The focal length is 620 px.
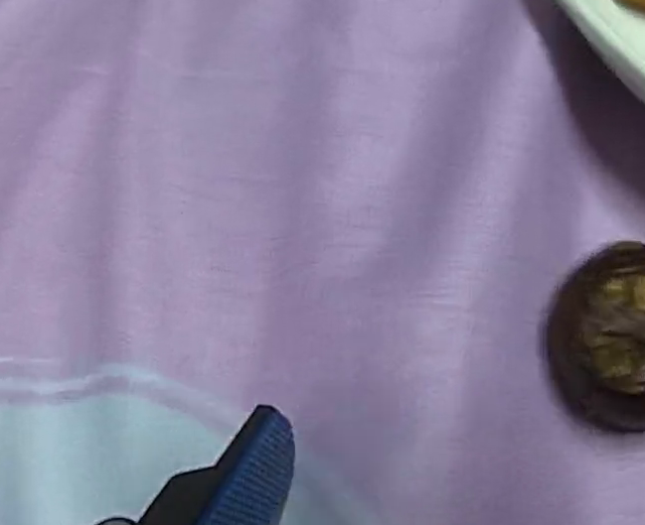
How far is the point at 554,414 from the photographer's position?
0.115m

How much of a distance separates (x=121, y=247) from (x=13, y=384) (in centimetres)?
4.8

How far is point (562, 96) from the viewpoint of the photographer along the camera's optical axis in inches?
6.06

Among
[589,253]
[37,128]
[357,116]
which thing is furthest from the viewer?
[37,128]

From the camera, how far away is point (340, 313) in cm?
13.9

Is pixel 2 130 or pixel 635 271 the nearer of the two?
pixel 635 271

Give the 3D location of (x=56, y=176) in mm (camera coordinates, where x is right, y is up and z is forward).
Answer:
(-89, 26, 190)

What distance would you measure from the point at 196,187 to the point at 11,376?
7.3 centimetres

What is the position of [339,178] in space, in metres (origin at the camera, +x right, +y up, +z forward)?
(0.004, 0.022, 0.163)

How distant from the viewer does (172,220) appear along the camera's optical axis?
0.167 m

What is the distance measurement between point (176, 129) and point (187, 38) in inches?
1.99

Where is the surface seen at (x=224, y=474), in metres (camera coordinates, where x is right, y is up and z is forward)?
(-0.017, -0.034, 0.097)

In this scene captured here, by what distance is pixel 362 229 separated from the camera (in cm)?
15.2

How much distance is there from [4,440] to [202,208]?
0.082 metres

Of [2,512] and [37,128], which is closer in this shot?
[2,512]

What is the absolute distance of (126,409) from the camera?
0.137m

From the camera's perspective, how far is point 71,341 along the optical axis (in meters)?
0.152

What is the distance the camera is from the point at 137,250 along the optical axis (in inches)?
6.43

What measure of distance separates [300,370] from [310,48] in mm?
114

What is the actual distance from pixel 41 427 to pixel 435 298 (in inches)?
3.98

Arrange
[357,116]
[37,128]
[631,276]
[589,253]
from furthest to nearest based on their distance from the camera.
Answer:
[37,128], [357,116], [589,253], [631,276]

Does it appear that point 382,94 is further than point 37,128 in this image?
No

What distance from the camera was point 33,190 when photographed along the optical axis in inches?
7.44
